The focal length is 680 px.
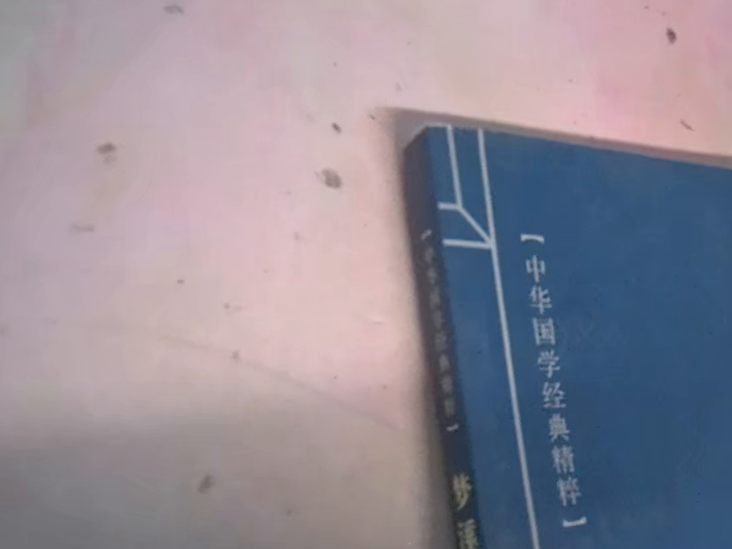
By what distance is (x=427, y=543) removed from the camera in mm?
106

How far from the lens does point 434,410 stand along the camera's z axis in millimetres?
113

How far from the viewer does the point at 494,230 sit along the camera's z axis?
116 millimetres

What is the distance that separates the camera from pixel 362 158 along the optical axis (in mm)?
123

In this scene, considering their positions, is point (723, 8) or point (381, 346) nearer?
point (381, 346)

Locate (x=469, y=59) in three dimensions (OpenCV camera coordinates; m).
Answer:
(0.020, -0.036, 0.136)

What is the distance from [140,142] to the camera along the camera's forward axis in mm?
113

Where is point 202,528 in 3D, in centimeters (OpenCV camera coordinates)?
(-2.2, 3.3, 9.8)

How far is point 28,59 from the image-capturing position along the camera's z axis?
0.367ft

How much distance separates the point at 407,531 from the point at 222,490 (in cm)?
2.8

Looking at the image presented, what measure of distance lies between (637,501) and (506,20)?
0.090 meters

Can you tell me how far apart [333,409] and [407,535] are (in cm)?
2.2

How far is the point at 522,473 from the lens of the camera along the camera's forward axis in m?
0.104

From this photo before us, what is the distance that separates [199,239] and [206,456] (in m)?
0.029

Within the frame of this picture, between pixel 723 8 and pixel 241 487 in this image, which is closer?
pixel 241 487

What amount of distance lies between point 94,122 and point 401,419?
0.056 metres

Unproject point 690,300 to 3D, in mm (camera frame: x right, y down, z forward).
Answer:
(63, 4, 124)

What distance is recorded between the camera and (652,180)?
0.422 ft

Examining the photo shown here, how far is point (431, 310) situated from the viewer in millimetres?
116
